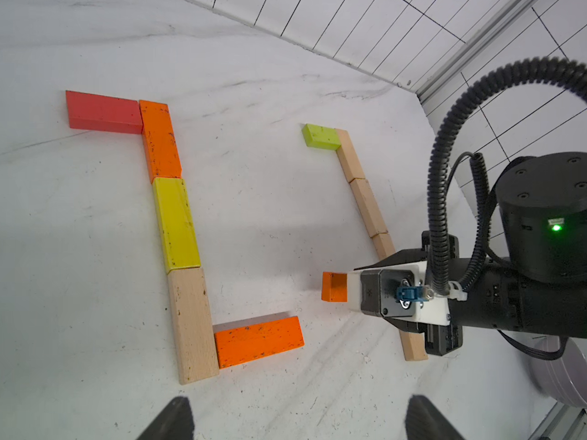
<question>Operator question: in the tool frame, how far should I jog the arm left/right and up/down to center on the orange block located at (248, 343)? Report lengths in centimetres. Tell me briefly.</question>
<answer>You'd move 4.0 centimetres left and 12.1 centimetres down.</answer>
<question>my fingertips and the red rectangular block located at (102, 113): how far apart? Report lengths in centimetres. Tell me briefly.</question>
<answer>I'd put it at 30.5 centimetres.</answer>
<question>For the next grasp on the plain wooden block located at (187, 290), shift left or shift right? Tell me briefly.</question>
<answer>I'd say left.</answer>
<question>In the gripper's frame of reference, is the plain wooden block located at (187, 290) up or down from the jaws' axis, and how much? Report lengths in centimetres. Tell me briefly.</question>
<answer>It's 7.3 centimetres down in the gripper's frame.</answer>
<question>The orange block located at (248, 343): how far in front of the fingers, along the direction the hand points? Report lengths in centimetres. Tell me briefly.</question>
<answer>Around 14.7 centimetres to go.</answer>
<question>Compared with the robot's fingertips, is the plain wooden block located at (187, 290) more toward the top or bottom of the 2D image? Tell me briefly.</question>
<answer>The plain wooden block located at (187, 290) is closer to the top edge than the robot's fingertips.</answer>
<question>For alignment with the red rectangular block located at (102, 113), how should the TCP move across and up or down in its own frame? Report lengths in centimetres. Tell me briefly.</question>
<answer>Move the gripper 17.7 centimetres left and 5.4 centimetres up.</answer>
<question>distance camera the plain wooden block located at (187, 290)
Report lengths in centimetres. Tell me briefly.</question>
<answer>Roughly 26.8 centimetres from the viewpoint.</answer>
